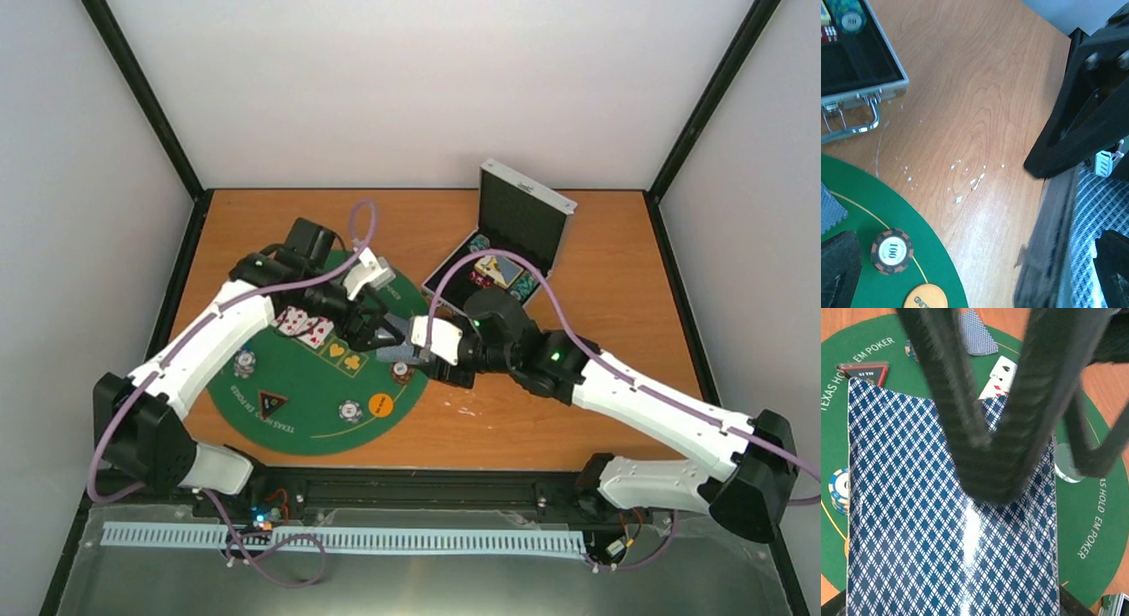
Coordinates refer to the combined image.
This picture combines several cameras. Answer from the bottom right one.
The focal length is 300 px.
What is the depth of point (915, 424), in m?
0.089
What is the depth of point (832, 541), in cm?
29.0
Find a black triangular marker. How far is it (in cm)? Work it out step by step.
Location: (863, 371)
Edge pixels: (843, 363), (886, 375)
Apparent size = √((886 - 843)² + (375 - 363)²) = 45 px
Physical size ≈ 5.5 cm
Depth = focal length × physical size / apparent size = 300 × 5.5 / 45 = 36.7 cm
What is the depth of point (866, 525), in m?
0.078
